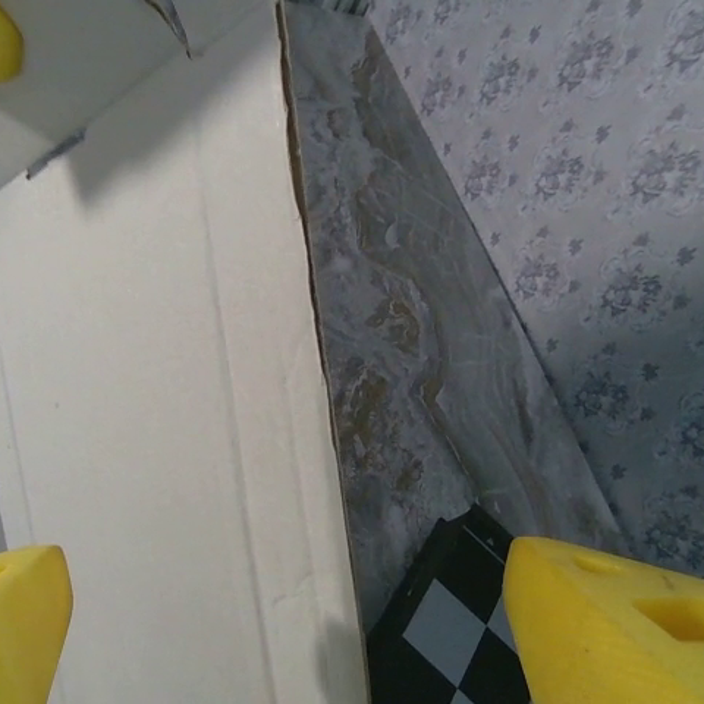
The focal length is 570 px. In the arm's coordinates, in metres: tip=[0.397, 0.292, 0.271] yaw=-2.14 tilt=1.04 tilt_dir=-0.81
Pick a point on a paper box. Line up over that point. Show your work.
Paper box: pixel (134, 411)
Going straight down, the gripper lands at: (223, 603)
Offset right in the image ≈ -0.023 m
Offset up in the image ≈ 0.046 m
Image right, in the arm's axes = (cos(yaw), sin(yaw)) = (cos(-2.14), sin(-2.14)) = (-0.539, -0.842)
Image up, in the arm's axes = (-sin(yaw), cos(yaw)) = (0.842, -0.539)
Move = offset right * image right + offset up * image up = -0.023 * (-0.539, -0.842) + 0.046 * (0.842, -0.539) = (0.051, -0.005) m
New position = tip + move = (0.397, 0.292) + (0.051, -0.005) = (0.448, 0.287) m
Distance to move = sqrt(0.051^2 + (-0.005)^2) = 0.051 m
Already lined up (within 0.02 m)? 0.051 >= 0.02, so no
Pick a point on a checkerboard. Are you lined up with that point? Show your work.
Checkerboard: pixel (456, 624)
Going straight down, the gripper lands at: (223, 603)
Offset right in the image ≈ 0.185 m
Offset up in the image ≈ 0.019 m, after correcting for the viewing angle (in raw pixels, the point is below the landing spot)
Image right, in the arm's axes = (cos(yaw), sin(yaw)) = (cos(-2.14), sin(-2.14)) = (-0.539, -0.842)
Image up, in the arm's axes = (-sin(yaw), cos(yaw)) = (0.842, -0.539)
Move = offset right * image right + offset up * image up = 0.185 * (-0.539, -0.842) + 0.019 * (0.842, -0.539) = (-0.084, -0.166) m
New position = tip + move = (0.397, 0.292) + (-0.084, -0.166) = (0.313, 0.126) m
Distance to move = sqrt((-0.084)^2 + (-0.166)^2) = 0.186 m
Lined up (within 0.02 m)? 0.186 >= 0.02, so no
